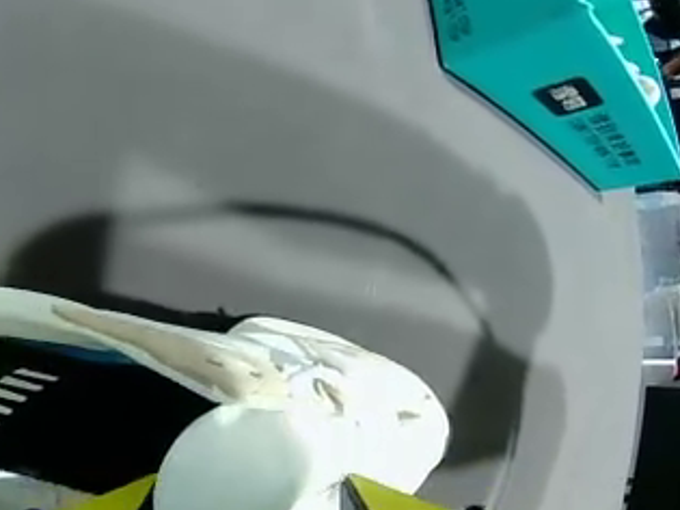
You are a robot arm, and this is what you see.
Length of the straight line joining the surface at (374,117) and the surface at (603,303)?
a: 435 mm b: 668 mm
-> a
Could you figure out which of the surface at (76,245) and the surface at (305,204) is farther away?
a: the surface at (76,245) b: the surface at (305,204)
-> b
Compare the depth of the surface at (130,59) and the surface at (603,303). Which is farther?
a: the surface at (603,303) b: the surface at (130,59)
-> a
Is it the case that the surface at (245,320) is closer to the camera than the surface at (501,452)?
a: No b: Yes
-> b
